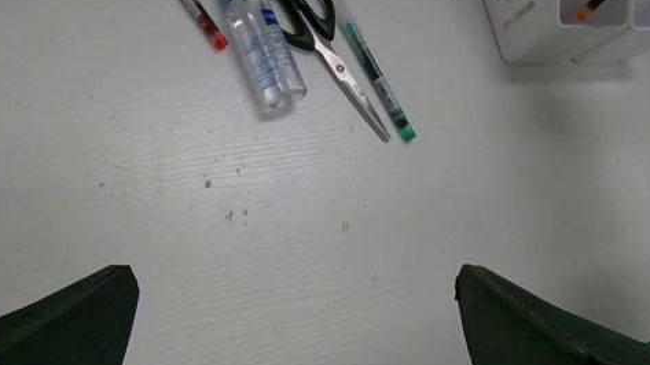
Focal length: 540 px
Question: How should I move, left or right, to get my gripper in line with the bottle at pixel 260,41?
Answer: Left

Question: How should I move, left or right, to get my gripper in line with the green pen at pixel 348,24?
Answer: Right

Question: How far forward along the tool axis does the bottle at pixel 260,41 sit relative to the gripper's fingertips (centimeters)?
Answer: 26.8 centimeters

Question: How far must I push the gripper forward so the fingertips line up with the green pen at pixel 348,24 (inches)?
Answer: 13.1 inches

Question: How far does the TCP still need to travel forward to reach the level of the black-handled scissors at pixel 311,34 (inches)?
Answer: 12.1 inches

